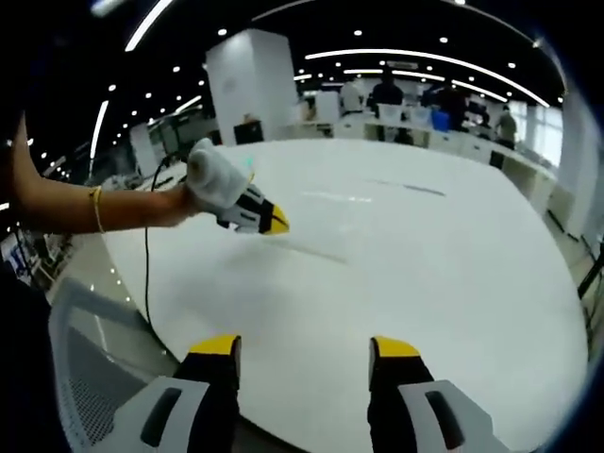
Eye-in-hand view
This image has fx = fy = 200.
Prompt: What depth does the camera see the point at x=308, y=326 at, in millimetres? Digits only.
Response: 222

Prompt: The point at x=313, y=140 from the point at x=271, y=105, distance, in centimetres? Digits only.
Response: 169.3

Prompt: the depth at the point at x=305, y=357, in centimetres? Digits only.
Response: 19.1

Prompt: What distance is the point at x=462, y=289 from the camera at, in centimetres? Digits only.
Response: 21.7

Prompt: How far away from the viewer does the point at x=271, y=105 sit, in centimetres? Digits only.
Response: 221.0

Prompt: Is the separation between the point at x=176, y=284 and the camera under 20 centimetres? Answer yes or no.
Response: No

